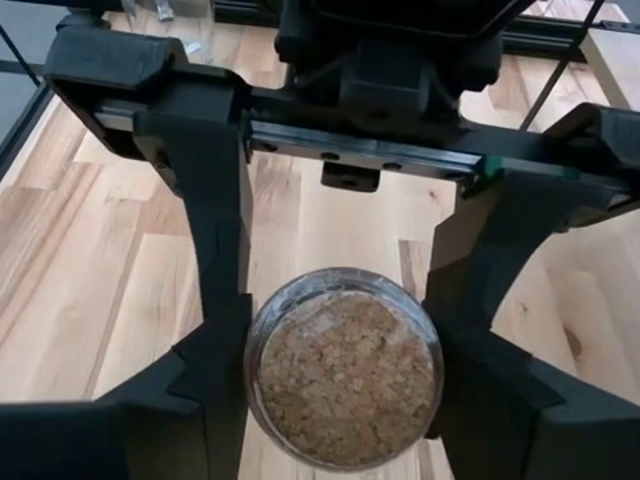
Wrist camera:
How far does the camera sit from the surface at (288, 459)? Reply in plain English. It's about 27.8 centimetres away.
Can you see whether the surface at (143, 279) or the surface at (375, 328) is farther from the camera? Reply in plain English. Looks like the surface at (143, 279).
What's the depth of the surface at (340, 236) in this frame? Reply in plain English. 38.9 centimetres, roughly.
